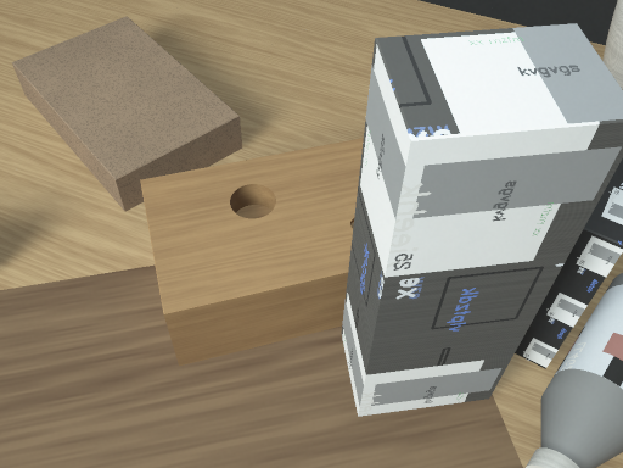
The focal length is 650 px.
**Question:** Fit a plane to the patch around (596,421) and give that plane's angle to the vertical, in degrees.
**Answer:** 64

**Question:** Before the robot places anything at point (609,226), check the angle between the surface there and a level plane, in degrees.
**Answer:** 0

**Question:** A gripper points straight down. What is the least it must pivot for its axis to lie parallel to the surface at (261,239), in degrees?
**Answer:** 90

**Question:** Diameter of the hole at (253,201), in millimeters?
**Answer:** 32

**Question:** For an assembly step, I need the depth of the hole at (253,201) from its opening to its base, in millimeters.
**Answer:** 22

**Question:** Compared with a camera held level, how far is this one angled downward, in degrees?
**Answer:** 51

